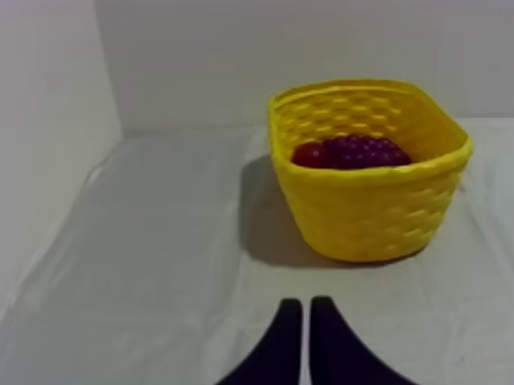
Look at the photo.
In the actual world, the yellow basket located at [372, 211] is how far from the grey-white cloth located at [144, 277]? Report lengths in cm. 24.8 cm
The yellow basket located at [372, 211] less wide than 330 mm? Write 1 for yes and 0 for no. 1
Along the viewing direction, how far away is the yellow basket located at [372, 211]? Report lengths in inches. 14.8 in
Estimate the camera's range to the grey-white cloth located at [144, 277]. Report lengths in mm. 439 mm
